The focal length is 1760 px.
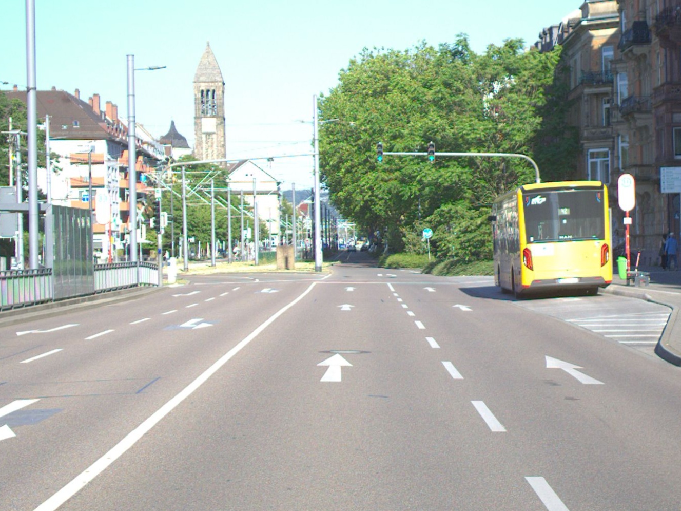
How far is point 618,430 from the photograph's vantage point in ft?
50.1

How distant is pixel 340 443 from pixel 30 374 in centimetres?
980

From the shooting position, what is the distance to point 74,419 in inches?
647

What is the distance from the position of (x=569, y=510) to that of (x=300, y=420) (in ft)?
18.4

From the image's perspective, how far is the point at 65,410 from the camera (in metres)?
17.5

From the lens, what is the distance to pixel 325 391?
19132 mm

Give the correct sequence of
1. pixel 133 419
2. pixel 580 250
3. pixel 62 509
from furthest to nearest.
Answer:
pixel 580 250
pixel 133 419
pixel 62 509

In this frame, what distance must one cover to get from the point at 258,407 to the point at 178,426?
1920mm

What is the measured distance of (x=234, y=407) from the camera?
17.2 m

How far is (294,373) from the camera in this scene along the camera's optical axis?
2160 centimetres

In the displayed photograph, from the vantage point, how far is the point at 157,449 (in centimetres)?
1376

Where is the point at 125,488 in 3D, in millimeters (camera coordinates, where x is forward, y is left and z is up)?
(11474, 1397, -1502)

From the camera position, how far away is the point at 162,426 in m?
15.4

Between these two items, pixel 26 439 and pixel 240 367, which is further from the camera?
pixel 240 367

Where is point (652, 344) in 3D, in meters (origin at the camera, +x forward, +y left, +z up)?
(28.12, -5.00, -1.43)

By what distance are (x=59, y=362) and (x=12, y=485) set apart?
1381 cm

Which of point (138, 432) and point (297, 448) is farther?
point (138, 432)

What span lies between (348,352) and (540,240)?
23.5m

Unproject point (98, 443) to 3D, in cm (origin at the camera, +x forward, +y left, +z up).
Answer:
(1426, 195, -151)

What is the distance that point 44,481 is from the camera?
1195 centimetres

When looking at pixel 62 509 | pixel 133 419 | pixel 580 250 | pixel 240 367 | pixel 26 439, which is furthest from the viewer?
pixel 580 250

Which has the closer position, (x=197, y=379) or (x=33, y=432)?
(x=33, y=432)

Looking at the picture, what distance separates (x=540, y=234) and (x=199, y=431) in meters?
34.5
